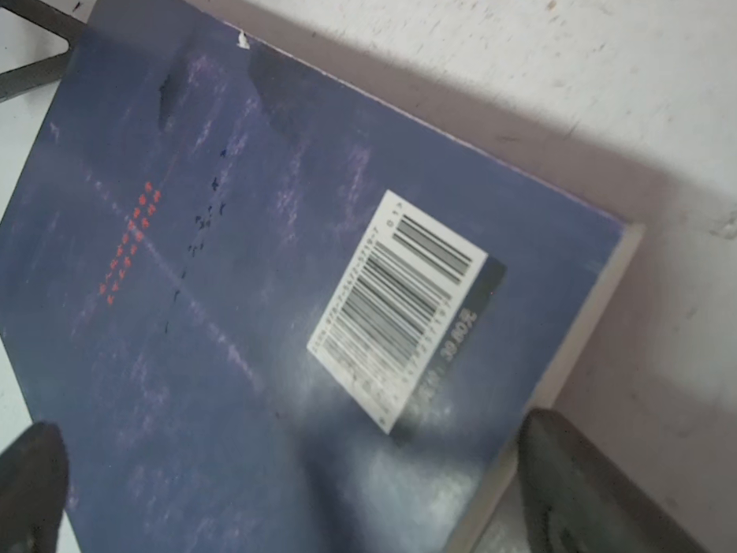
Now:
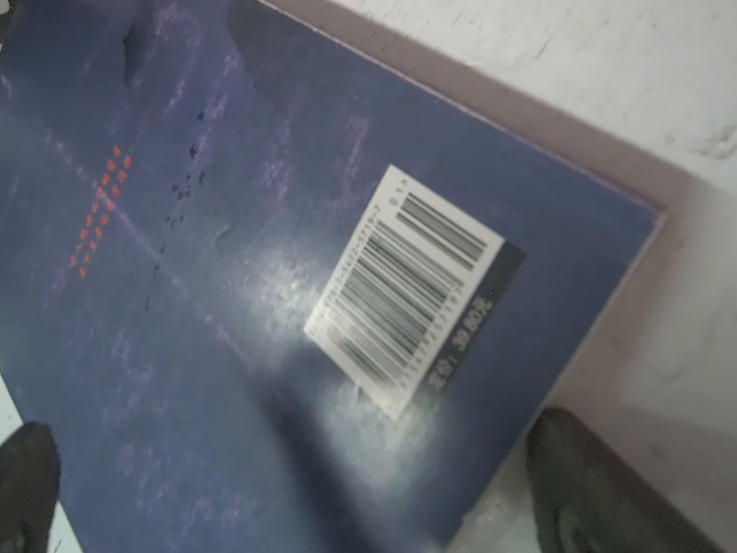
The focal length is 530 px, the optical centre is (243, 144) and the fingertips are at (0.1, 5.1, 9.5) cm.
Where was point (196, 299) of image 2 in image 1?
[211, 321]
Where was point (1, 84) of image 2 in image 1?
[50, 129]
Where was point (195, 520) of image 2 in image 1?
[197, 541]
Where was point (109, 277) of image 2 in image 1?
[133, 303]
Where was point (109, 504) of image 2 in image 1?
[118, 527]
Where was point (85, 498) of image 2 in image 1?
[96, 520]
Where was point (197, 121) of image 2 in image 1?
[220, 157]
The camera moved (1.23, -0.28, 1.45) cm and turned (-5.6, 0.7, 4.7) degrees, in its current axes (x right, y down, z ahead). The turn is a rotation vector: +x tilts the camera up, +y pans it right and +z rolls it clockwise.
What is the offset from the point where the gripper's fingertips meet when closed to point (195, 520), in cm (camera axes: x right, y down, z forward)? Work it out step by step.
In image 1: (197, 541)
Lens distortion: small
Without the rotation = (197, 541) rotated by (5.6, -0.7, -4.7) degrees = (222, 468)
Disparity in y = 468 - 520 = -52 px
Pixels from centre = 468 - 144 = 324 px
Depth = (focal length * move down - pixels from centre * move ahead) / disparity = (530 * (-0.28) - 324 * 1.45) / (-52) = (-148.4 - 469.8) / (-52) = -618.2 / (-52) = 11.9 cm
Right of the camera ≈ -1.1 cm
Down from the camera ≈ 7.9 cm
Offset = (right, down, depth) - fingertips = (-1.1, 7.9, 11.9) - (0.1, 5.1, 9.5) = (-1.2, 2.8, 2.4) cm
If I closed now, would that point be between the fingertips? no
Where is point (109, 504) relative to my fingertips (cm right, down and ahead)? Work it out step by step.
In image 1: (118, 527)
Lens distortion: small
Without the rotation = (118, 527) rotated by (5.6, -0.7, -4.7) degrees = (147, 462)
Disparity in y = 462 - 504 = -42 px
Pixels from centre = 462 - 144 = 318 px
Depth = (focal length * move down - pixels from centre * move ahead) / disparity = (530 * (-0.28) - 318 * 1.45) / (-42) = (-148.4 - 461.1) / (-42) = -609.5 / (-42) = 14.5 cm
Right of the camera ≈ -3.7 cm
Down from the camera ≈ 9.2 cm
Offset = (right, down, depth) - fingertips = (-3.7, 9.2, 14.5) - (0.1, 5.1, 9.5) = (-3.8, 4.1, 5.0) cm
If I closed now, would that point be between the fingertips? no
